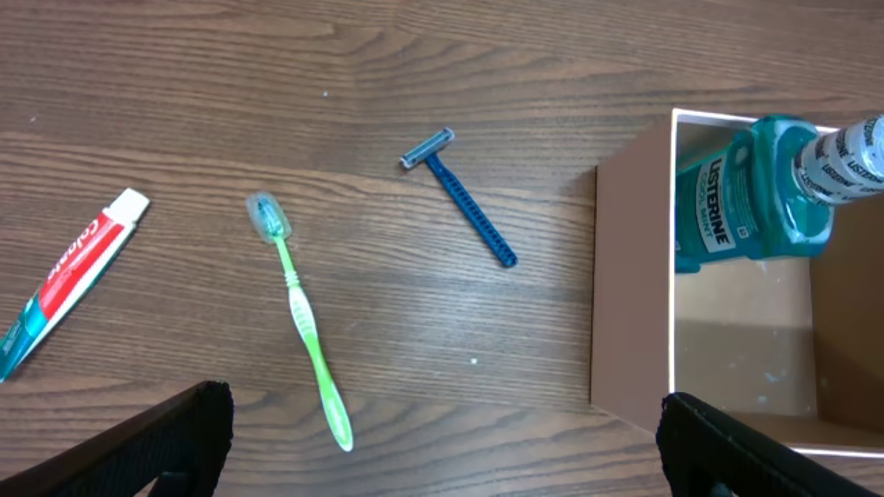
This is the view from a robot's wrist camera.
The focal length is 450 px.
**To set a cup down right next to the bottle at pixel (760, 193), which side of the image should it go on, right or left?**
Right

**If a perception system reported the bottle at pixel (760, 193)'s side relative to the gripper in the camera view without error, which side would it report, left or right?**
Right

